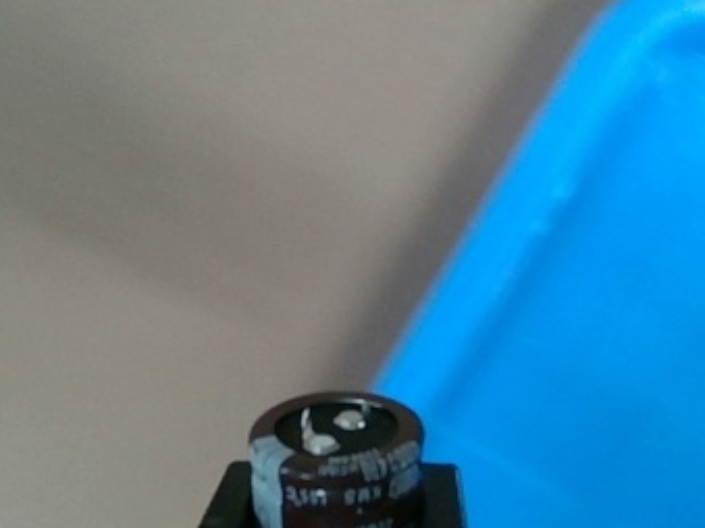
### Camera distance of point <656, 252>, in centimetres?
25.4

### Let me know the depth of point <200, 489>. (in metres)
0.316

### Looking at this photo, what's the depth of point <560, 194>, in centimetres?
23.0

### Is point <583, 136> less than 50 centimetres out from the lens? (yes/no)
Yes

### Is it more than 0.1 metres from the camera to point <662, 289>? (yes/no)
Yes

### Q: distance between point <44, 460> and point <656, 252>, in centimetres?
24.0

